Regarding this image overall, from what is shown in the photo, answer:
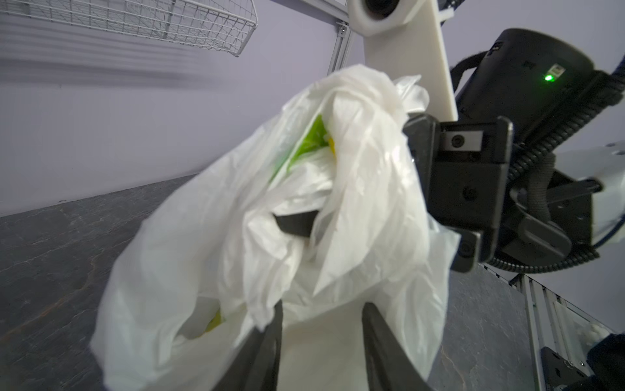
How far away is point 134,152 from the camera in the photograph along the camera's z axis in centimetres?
43.0

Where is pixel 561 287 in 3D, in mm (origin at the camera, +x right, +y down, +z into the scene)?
(613, 222, 549)

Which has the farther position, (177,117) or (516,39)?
(177,117)

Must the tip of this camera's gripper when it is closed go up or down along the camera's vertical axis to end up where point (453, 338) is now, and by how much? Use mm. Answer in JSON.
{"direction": "down", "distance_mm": 178}

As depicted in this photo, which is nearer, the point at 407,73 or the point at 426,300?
the point at 426,300

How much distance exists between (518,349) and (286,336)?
20.59 inches

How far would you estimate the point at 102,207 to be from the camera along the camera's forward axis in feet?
1.221

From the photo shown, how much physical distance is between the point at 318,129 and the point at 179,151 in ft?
1.744

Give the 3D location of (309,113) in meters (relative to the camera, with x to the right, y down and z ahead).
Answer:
(-0.002, -0.022, 0.065)

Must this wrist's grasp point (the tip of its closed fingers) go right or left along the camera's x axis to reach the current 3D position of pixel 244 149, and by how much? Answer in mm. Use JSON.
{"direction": "left", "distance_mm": 20}

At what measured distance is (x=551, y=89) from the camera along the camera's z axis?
132mm

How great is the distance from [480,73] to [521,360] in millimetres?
475

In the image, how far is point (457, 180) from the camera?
0.104 meters

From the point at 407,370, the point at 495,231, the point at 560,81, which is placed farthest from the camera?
the point at 560,81

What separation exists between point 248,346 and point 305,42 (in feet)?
2.286

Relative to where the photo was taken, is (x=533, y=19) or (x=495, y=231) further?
(x=533, y=19)

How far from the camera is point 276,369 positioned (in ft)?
0.273

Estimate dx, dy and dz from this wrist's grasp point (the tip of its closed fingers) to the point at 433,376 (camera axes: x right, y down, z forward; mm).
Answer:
(168, 194, 219)

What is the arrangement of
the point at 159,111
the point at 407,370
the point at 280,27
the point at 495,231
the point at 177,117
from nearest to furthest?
the point at 407,370
the point at 495,231
the point at 159,111
the point at 177,117
the point at 280,27

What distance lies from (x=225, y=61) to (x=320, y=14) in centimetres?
30.7

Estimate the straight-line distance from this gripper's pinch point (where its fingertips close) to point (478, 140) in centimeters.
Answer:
10.7

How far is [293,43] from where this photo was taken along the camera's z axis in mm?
585

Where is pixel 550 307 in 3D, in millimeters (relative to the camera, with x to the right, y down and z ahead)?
(544, 249, 509)

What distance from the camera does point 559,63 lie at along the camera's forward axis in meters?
0.128

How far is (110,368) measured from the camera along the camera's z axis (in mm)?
66

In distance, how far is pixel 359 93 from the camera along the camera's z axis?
2.54 inches

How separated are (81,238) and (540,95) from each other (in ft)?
1.746
